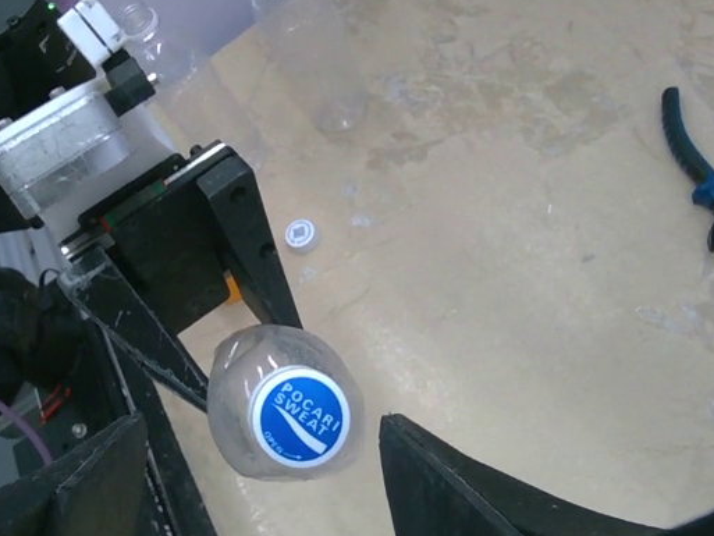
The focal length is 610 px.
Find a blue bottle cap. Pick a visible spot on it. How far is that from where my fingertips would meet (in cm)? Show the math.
Where the fingertips would meet: pixel (262, 427), depth ≈ 14.6 cm
Blue bottle cap: pixel (299, 414), depth ≈ 18.0 cm
Forward = object depth - fingertip depth = 18.0 - 14.6 = 3.4 cm
Right of the fingertips ≈ 1.1 cm
Down from the fingertips ≈ 0.4 cm
Straight-line distance = sqrt(forward^2 + right^2 + down^2) = sqrt(3.4^2 + 1.1^2 + 0.4^2) = 3.6 cm
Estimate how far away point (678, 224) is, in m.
0.453
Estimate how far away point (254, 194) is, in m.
0.250
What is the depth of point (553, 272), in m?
0.475
